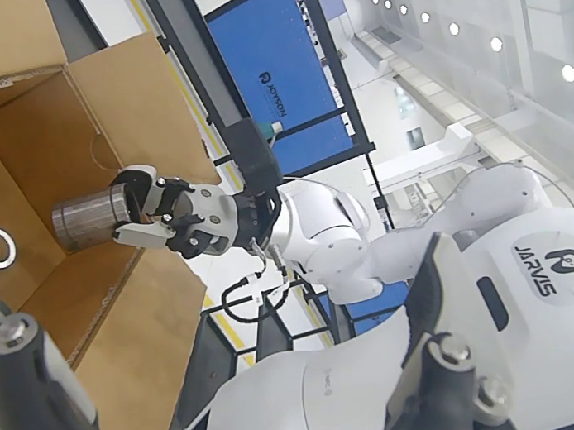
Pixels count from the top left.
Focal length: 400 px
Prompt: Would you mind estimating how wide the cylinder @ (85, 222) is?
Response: 4.7 cm.

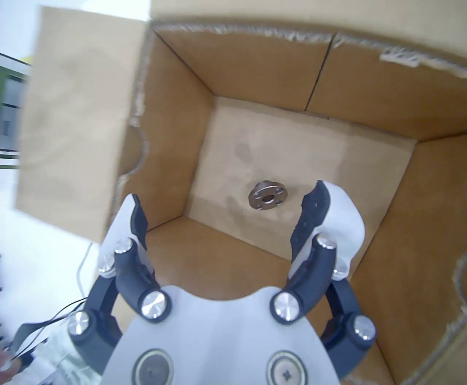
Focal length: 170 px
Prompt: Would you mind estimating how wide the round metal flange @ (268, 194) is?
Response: 5.4 cm.

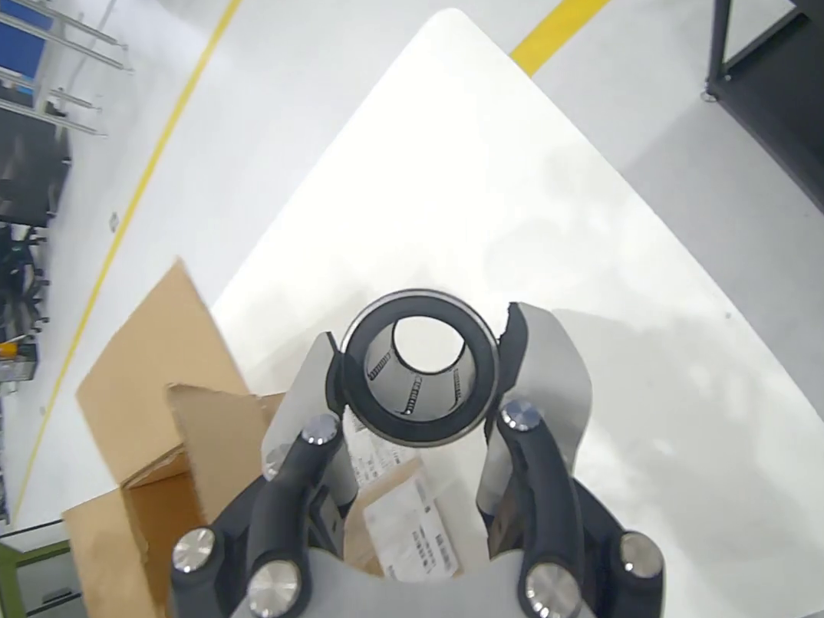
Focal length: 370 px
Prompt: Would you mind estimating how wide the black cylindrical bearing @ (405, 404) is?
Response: 4.7 cm.

